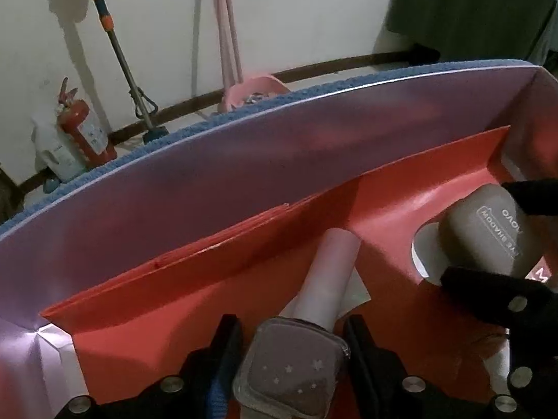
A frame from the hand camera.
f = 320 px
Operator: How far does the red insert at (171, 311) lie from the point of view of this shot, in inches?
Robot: I'd say 5.0 inches.
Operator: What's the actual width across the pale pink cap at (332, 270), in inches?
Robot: About 0.6 inches.
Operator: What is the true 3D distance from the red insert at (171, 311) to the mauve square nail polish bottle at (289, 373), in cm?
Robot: It's about 6.1 centimeters.
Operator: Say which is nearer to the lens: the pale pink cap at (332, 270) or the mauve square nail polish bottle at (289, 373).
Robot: The mauve square nail polish bottle is closer.
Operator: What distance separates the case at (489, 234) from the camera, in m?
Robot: I'd estimate 0.120 meters.
